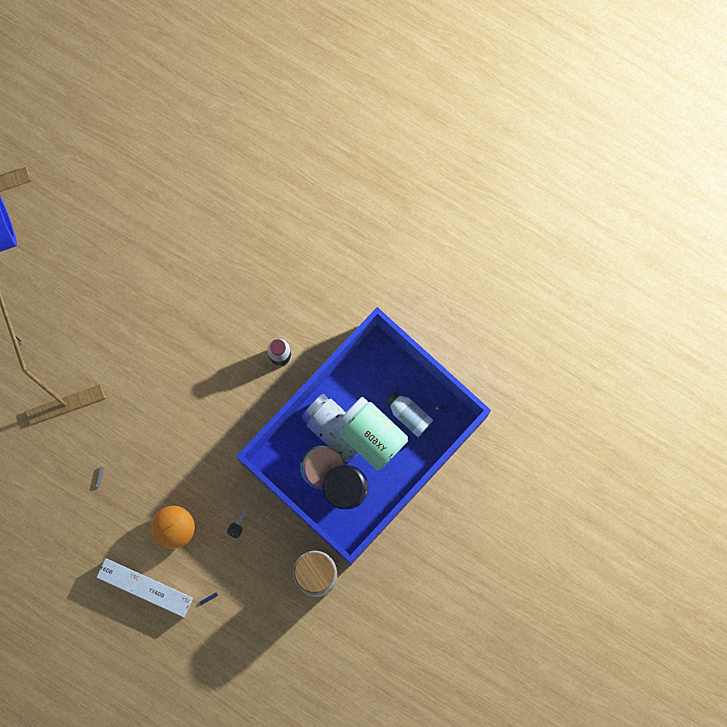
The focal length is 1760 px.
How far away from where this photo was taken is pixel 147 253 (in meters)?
3.58

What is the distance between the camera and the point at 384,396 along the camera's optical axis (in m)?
3.54

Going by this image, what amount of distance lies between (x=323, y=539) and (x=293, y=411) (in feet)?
0.87

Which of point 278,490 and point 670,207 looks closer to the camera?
point 278,490

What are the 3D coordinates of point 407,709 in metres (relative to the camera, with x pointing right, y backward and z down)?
(0.086, -3.439, 0.674)

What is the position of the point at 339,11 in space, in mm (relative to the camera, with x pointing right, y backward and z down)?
(-49, -3669, -732)

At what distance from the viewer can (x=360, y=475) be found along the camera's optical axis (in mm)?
3389

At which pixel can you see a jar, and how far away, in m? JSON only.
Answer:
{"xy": [325, 423], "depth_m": 3.455}

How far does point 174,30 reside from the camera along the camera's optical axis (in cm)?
366.1

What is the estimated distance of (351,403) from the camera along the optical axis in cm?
353.3

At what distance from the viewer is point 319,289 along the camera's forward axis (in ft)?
11.72

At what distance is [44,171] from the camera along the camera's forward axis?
3.61 meters

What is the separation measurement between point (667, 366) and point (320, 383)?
0.70 metres

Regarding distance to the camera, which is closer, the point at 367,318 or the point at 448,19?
the point at 367,318

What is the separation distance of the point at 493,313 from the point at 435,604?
1.953 feet

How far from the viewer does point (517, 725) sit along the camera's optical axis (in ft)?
11.27

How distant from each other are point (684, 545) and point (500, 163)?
2.809ft
